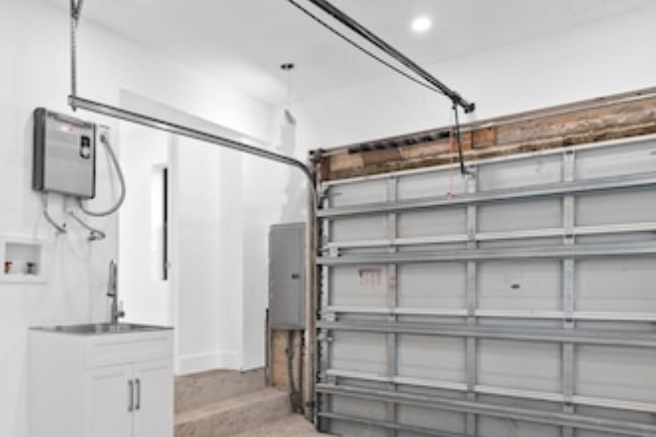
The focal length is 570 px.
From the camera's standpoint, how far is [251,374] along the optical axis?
5292mm

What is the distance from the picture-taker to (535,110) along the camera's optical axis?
14.6 ft

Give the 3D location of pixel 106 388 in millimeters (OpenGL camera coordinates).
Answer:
(-1255, -960, -3002)

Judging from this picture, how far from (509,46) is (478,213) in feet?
4.11

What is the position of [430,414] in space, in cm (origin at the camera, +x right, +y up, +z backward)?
(76, -152, -444)

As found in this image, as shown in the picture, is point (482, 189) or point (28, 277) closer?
point (28, 277)

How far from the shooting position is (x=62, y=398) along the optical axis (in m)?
3.00

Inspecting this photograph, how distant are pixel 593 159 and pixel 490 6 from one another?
1193 mm

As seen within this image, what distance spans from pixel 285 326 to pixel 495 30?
9.57ft

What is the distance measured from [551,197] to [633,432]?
5.10 feet

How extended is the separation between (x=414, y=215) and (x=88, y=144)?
8.15 feet

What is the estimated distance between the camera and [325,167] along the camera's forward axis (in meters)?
5.20

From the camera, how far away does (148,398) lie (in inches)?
128

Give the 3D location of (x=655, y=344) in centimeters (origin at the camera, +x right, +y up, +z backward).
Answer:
(191, -78, -373)

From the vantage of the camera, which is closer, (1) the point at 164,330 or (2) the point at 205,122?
(1) the point at 164,330

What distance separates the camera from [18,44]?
3.40 metres

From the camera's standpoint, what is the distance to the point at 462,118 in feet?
15.7

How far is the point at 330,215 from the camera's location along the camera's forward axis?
196 inches

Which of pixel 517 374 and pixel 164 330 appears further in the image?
pixel 517 374

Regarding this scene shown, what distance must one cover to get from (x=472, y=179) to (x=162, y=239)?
286 cm

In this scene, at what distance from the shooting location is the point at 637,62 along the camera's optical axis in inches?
168
